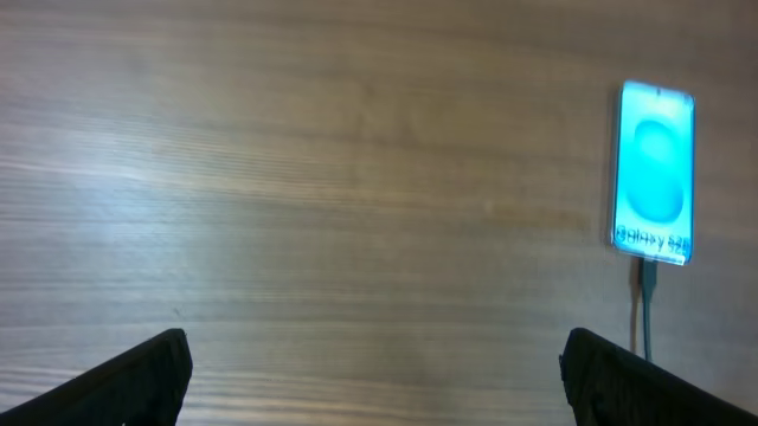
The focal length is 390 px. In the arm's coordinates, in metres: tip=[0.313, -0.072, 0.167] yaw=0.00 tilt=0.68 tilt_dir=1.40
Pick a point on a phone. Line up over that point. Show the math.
Phone: pixel (654, 194)
Where the gripper would land: (344, 315)
Error right in the picture ≈ 0.251 m
Error up in the picture ≈ 0.096 m
Picture right, in the arm's axes = (cos(yaw), sin(yaw)) = (cos(0.00), sin(0.00)) = (1.000, 0.000)
Picture up, in the arm's axes = (-sin(yaw), cos(yaw)) = (0.000, 1.000)
Move = error right * picture right + error up * picture up = 0.251 * (1.000, 0.000) + 0.096 * (0.000, 1.000) = (0.251, 0.096) m
Goal = tip + move = (0.313, -0.072) + (0.251, 0.096) = (0.564, 0.024) m
Distance to move = sqrt(0.251^2 + 0.096^2) = 0.269 m
Lined up to begin with (within 0.02 m)? 0.269 >= 0.02, so no
